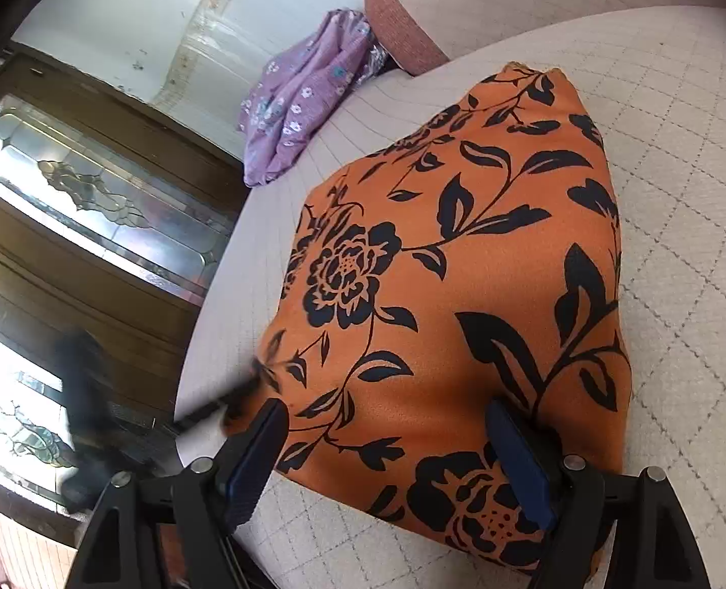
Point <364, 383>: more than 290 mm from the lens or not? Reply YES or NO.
NO
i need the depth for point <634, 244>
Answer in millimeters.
It's about 106 mm away.
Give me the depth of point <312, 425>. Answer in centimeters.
That's 15 cm.
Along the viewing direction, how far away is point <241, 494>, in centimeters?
The depth is 7 cm.
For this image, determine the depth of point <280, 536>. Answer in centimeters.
The camera is 18 cm from point <280, 536>.
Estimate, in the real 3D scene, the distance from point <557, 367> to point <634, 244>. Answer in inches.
Estimated: 3 in.
